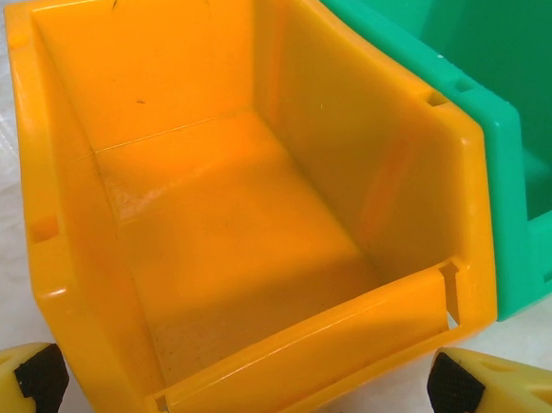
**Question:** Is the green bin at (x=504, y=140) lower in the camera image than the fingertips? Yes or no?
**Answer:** No.

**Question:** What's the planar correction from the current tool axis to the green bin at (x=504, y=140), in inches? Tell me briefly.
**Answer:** Move 3 inches right and 2 inches up.

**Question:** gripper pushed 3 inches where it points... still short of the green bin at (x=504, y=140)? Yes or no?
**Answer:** No.

